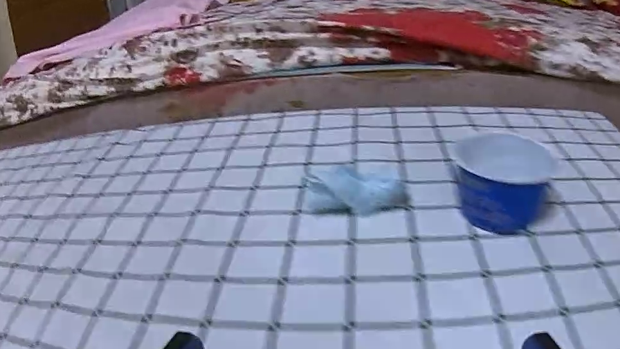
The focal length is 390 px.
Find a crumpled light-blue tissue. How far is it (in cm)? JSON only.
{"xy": [354, 187], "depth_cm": 30.1}
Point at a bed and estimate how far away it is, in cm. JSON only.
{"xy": [370, 48], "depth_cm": 51.5}
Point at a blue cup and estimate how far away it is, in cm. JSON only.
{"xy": [505, 184], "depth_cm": 25.8}
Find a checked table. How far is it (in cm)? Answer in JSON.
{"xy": [47, 299], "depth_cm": 24.1}
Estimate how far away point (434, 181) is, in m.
0.349
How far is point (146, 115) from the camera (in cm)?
53.2
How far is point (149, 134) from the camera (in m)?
0.468
